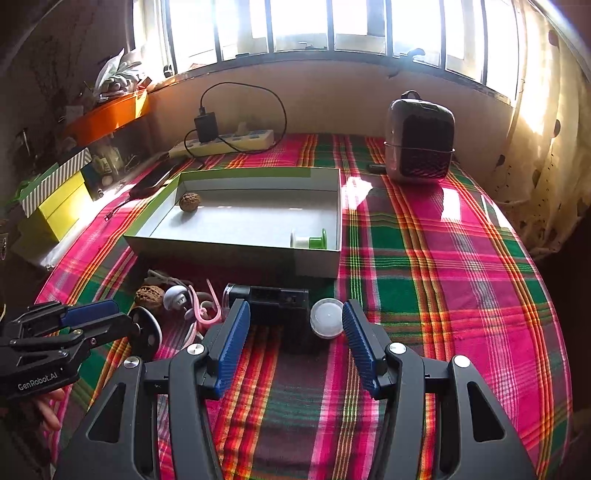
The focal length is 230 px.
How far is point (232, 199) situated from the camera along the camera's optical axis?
29.9cm

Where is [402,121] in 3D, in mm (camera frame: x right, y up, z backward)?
(149, 173, -250)

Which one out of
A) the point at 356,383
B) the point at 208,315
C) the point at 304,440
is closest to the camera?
the point at 304,440

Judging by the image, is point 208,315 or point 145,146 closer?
point 208,315

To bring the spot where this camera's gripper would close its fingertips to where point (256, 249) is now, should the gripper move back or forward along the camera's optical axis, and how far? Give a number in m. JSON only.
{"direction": "forward", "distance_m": 0.057}

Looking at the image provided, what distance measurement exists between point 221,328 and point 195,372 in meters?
0.03

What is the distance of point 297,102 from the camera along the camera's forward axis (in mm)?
468

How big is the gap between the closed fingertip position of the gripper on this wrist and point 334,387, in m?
0.07

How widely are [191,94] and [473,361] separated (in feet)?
2.43

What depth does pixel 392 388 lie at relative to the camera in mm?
61

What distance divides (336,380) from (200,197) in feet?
0.89

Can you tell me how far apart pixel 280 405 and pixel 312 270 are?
0.373 feet

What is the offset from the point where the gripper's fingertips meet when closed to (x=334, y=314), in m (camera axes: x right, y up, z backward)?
(0.028, -0.011, -0.027)

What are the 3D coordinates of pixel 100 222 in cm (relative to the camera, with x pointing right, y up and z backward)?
(-36.0, 4.7, -30.8)

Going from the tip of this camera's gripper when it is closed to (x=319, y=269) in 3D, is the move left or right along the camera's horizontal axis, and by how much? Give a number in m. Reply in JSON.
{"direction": "right", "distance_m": 0.021}

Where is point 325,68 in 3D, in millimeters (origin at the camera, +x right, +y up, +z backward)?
(73, 410, -396)

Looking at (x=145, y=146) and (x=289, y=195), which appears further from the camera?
(x=145, y=146)

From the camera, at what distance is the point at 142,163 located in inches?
19.96

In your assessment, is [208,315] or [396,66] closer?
[208,315]

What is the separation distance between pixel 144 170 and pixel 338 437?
0.65 metres

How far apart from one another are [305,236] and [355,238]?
53 millimetres

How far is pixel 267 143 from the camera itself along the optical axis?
0.44m

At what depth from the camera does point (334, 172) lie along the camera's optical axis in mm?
277

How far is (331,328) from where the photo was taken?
0.15 m

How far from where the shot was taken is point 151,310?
0.534 feet

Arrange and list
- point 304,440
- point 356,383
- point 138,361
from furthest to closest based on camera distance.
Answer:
point 356,383 → point 304,440 → point 138,361

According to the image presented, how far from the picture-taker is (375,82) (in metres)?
0.40
